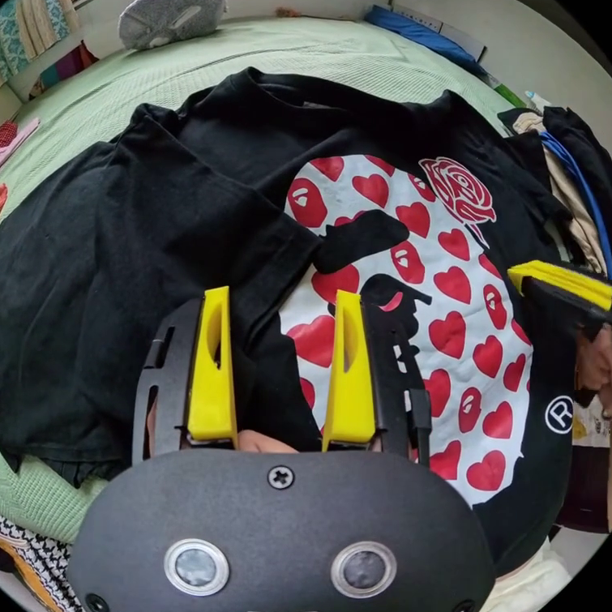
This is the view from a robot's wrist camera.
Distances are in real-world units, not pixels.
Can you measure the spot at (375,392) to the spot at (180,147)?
About 25.8cm
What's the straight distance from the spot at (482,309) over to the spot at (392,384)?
About 19.0cm
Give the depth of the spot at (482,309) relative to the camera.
About 19.6cm
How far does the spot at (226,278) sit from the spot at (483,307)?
About 24.7cm
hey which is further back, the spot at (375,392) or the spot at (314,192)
The spot at (314,192)
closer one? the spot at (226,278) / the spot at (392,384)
The spot at (392,384)
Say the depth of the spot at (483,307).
About 19.6cm
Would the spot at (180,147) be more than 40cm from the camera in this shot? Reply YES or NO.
NO
